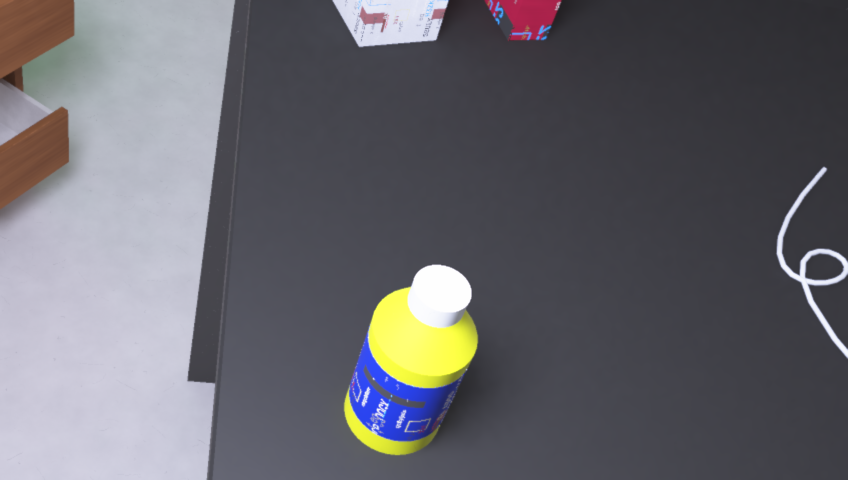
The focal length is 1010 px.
The estimated depth of the spot at pixel 749,459 from the camera is 64 centimeters.
In this photo, of the bottle at 412,362 and the spot at pixel 299,124, the one closer to the camera is the bottle at 412,362.
Looking at the spot at pixel 568,194 and the spot at pixel 399,407, the camera sits closer to the spot at pixel 399,407.
Straight-line distance, the bottle at 412,362 to the spot at pixel 299,124: 28 centimeters.
The Euclidean distance from the spot at pixel 399,407 to the spot at pixel 568,194 measures 28 centimeters.
Between the spot at pixel 307,26 and the spot at pixel 361,414, the object deeper in the scene is the spot at pixel 307,26.
